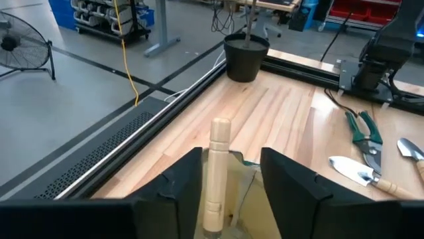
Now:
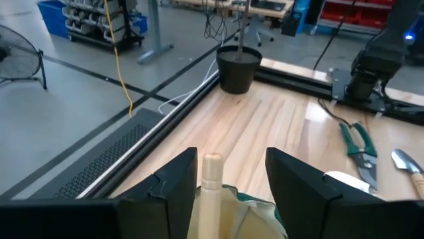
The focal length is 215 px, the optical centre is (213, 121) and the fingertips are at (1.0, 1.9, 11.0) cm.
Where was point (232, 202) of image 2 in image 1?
[237, 173]
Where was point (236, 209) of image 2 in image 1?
[241, 180]
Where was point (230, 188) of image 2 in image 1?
[236, 154]
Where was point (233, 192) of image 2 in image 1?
[239, 159]
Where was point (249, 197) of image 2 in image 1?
[255, 164]
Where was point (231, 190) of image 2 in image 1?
[237, 157]
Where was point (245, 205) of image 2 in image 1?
[250, 172]
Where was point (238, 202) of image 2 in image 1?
[244, 168]
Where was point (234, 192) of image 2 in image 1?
[240, 158]
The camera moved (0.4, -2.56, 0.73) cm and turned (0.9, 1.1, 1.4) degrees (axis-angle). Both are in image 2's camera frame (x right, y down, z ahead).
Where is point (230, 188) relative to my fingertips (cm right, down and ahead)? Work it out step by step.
In image 1: (236, 154)
Lens distortion: small
Corrected for the turn = (236, 154) rotated by (-0.9, -1.1, -1.4) degrees = (233, 157)
Parallax in y = 157 - 188 = -31 px
Pixels from centre = 157 - 121 = 36 px
Depth = (focal length * move down - pixels from centre * move ahead) / parallax = (215 * (-2.56) - 36 * 0.73) / (-31) = (-550.4 - 26.28) / (-31) = -576.68 / (-31) = 18.6 cm
Right of the camera = (x - centre x) * depth / focal length = (230 - 213) * 18.6 / 215 = 1.5 cm
Down from the camera = (y - centre y) * depth / focal length = (188 - 121) * 18.6 / 215 = 5.8 cm
Offset = (right, down, depth) - fingertips = (1.5, 5.8, 18.6) - (1.0, 1.9, 11.0) = (0.5, 3.9, 7.6) cm
If I closed now, would that point be between the fingertips? no
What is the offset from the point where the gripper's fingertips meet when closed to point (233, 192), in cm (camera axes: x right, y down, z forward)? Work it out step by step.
In image 1: (239, 159)
Lens distortion: small
Corrected for the turn = (239, 159) rotated by (-0.9, -1.1, -1.4) degrees = (236, 162)
Parallax in y = 162 - 192 = -30 px
Pixels from centre = 162 - 121 = 41 px
Depth = (focal length * move down - pixels from centre * move ahead) / parallax = (215 * (-2.56) - 41 * 0.73) / (-30) = (-550.4 - 29.93) / (-30) = -580.33 / (-30) = 19.3 cm
Right of the camera = (x - centre x) * depth / focal length = (233 - 213) * 19.3 / 215 = 1.8 cm
Down from the camera = (y - centre y) * depth / focal length = (192 - 121) * 19.3 / 215 = 6.4 cm
Offset = (right, down, depth) - fingertips = (1.8, 6.4, 19.3) - (1.0, 1.9, 11.0) = (0.8, 4.5, 8.3) cm
If I closed now, would that point be between the fingertips? no
